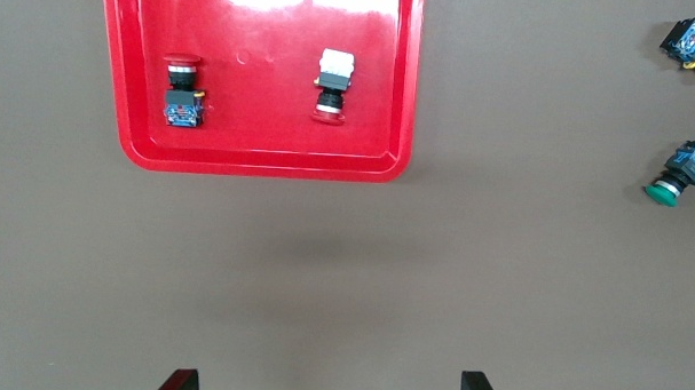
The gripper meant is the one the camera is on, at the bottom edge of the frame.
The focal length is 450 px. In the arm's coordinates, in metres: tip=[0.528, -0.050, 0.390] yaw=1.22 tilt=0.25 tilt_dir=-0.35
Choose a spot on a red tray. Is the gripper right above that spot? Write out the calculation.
Red tray: at (255, 2)
Spot straight below the gripper: (350, 155)
Error right in the picture: about -0.101 m
Error up in the picture: about 0.172 m
Picture right, in the arm's axes = (cos(yaw), sin(yaw)) = (cos(1.22), sin(1.22)) = (0.344, 0.939)
Picture up, in the arm's axes = (-sin(yaw), cos(yaw)) = (-0.939, 0.344)
Move = error right * picture right + error up * picture up = -0.101 * (0.344, 0.939) + 0.172 * (-0.939, 0.344) = (-0.196, -0.036) m
New position = tip + move = (0.528, -0.050) + (-0.196, -0.036) = (0.332, -0.086) m
Length of the move = sqrt((-0.196)^2 + (-0.036)^2) = 0.199 m
Lined up (within 0.02 m)? 0.199 >= 0.02, so no
